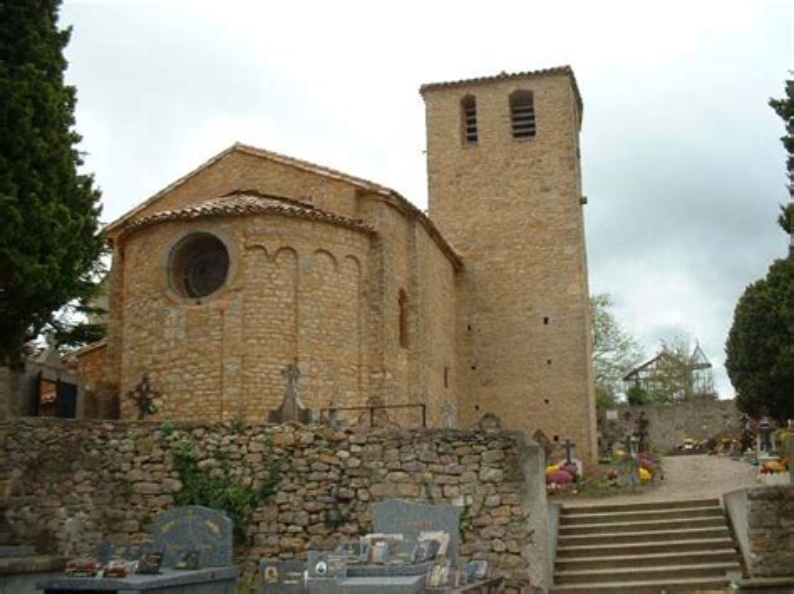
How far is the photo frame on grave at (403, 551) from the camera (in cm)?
1098.4
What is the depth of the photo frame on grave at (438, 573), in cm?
1056.2
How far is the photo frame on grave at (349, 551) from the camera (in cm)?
1119.5
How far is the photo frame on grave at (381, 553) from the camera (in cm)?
1087.9
